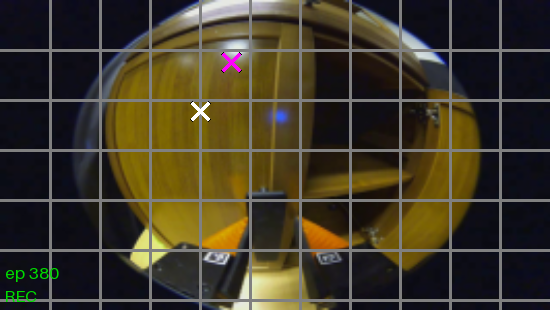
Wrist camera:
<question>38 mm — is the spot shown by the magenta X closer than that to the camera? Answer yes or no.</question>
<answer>No</answer>
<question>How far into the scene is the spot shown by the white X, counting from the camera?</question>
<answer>About 93 mm</answer>
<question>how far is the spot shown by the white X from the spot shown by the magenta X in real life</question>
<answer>About 52 mm</answer>
